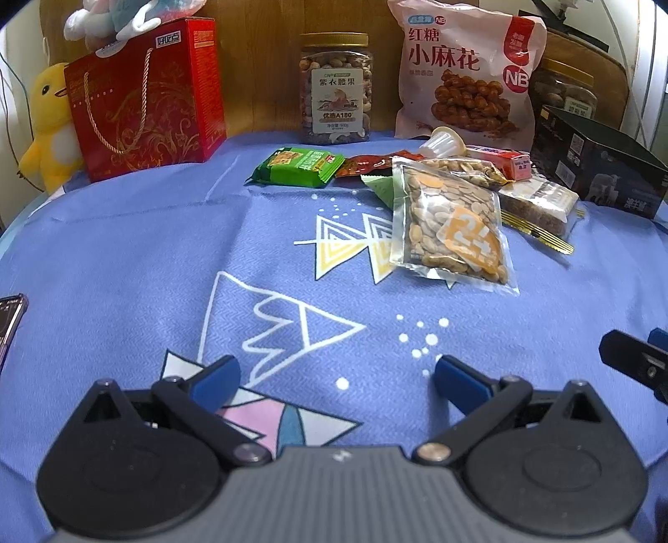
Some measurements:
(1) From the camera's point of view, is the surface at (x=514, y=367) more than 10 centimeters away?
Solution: Yes
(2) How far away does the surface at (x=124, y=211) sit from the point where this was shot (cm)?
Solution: 25.6
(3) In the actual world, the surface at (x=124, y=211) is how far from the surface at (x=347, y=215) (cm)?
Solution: 22.8
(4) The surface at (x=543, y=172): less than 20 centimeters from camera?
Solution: No
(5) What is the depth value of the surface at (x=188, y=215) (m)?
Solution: 0.245
